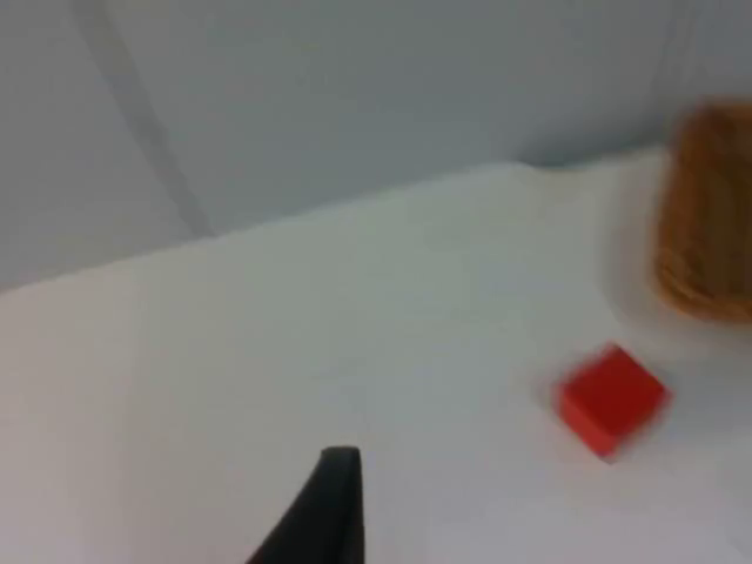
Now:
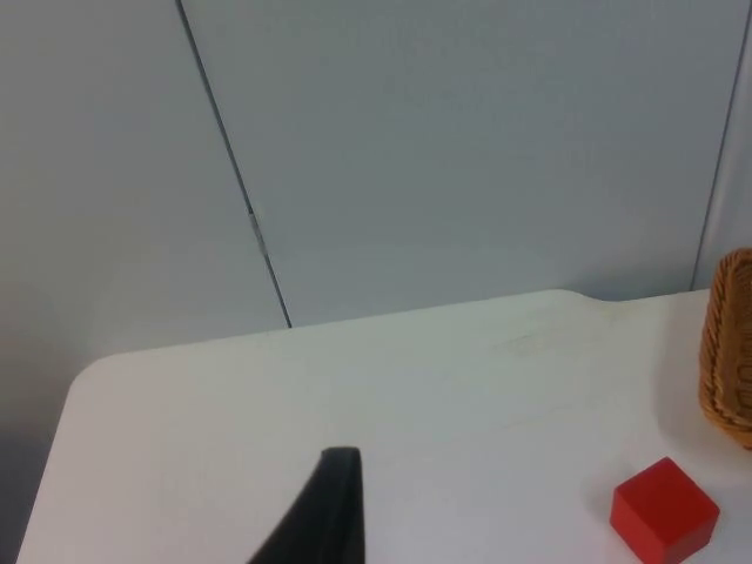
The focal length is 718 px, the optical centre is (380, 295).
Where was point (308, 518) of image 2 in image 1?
on the gripper
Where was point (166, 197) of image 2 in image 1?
out of view
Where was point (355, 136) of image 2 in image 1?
out of view
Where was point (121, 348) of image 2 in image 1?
out of view
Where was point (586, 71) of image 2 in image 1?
out of view
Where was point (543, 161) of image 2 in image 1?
out of view
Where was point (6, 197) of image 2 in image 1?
out of view
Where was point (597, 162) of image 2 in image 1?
out of view
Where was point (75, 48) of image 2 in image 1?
out of view
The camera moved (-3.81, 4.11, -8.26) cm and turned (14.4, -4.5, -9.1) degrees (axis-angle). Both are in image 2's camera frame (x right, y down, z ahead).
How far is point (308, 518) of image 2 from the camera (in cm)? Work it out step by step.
In image 1: it moves with the camera, so can't triangulate
Depth by eye ≈ 8.8 cm
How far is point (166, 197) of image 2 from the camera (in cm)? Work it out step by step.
In image 1: out of view, so can't triangulate
Depth by eye ≈ 58.8 cm
